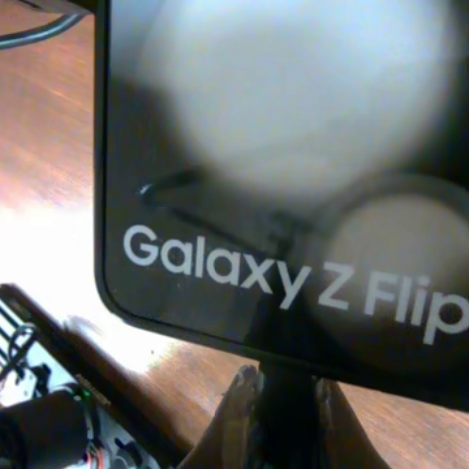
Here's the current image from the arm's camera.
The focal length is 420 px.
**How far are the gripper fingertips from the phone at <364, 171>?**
Approximately 5.9cm

